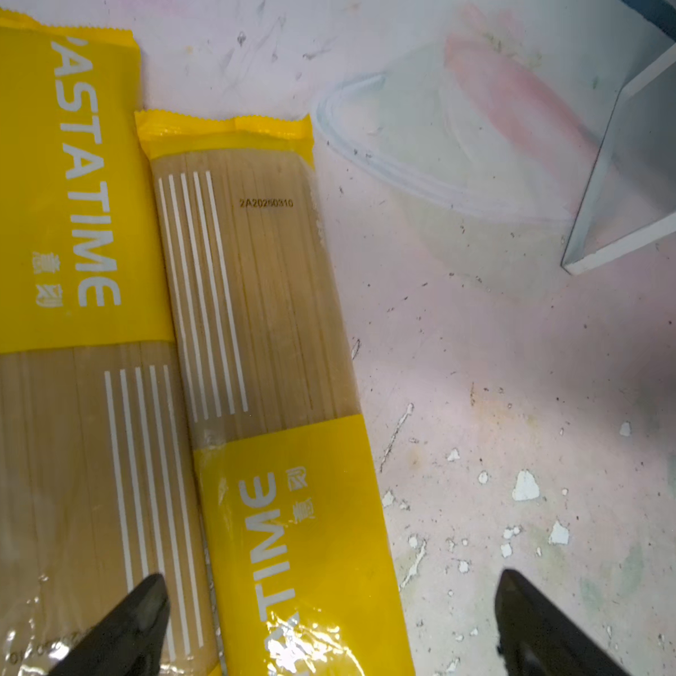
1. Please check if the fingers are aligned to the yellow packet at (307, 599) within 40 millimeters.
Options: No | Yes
No
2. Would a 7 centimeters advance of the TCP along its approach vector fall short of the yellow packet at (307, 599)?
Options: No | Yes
No
